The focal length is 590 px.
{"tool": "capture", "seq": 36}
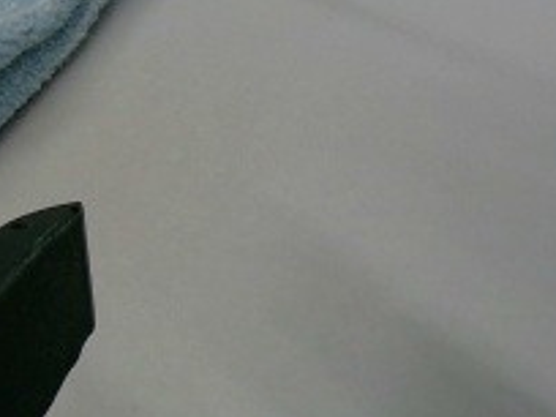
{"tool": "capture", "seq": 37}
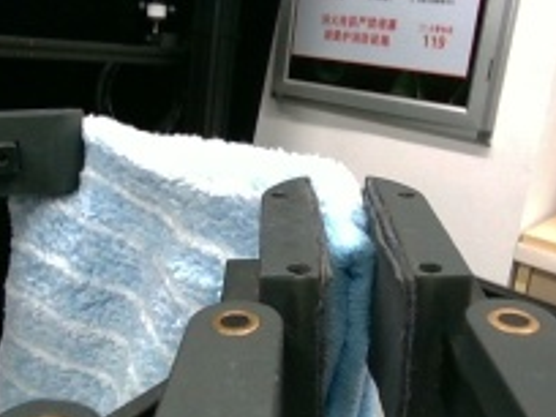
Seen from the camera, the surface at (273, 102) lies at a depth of 164.7 centimetres.
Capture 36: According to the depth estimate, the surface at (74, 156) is 21.3 centimetres from the camera.
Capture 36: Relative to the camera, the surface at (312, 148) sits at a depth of 19.3 centimetres.
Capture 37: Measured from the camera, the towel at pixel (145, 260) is 15.8 centimetres away.
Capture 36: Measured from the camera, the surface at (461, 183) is 17.3 centimetres away.
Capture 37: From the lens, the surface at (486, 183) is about 129.1 centimetres away.
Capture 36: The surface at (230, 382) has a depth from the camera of 15.2 centimetres.
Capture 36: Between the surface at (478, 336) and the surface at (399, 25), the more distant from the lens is the surface at (399, 25).
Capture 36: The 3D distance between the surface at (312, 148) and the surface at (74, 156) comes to 8.7 centimetres.
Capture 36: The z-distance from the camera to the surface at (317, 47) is 22.1 centimetres.
